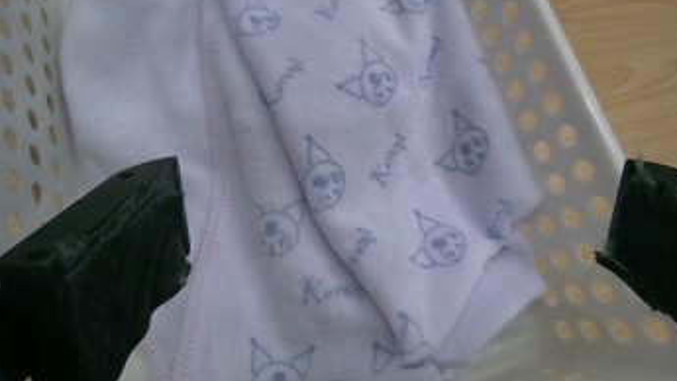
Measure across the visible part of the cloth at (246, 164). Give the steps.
Real span: about 19.6 cm
Opposite edges: (77, 164), (528, 164)
Span in pixels = 528 - 77 = 451 px
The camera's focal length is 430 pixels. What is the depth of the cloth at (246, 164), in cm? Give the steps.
Depth = focal length * real span / span in pixels = 430 * 19.6 / 451 = 18.7 cm
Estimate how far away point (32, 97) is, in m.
0.164
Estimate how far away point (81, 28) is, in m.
0.182
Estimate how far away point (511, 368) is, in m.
0.198
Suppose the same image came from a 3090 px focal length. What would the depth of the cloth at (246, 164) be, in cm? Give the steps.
Depth = focal length * real span / span in pixels = 3090 * 19.6 / 451 = 134.3 cm
